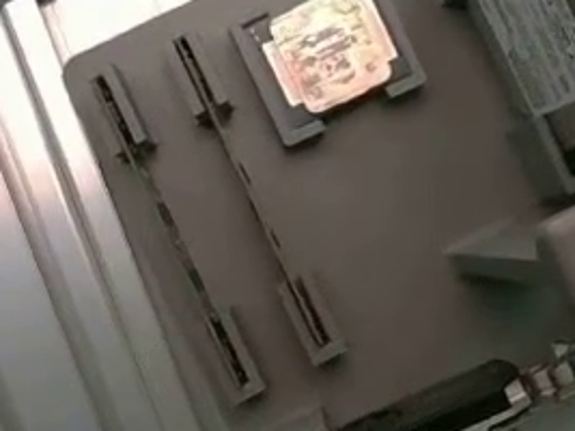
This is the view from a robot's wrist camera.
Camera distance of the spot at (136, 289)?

approximately 0.37 metres

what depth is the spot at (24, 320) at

approximately 0.37 metres

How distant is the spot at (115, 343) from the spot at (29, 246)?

approximately 0.06 metres

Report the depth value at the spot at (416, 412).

approximately 0.30 metres

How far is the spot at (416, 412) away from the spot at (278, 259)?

approximately 0.08 metres

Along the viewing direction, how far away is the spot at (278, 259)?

approximately 0.34 metres

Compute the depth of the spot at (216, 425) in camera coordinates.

approximately 0.36 metres

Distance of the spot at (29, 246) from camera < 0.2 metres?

no

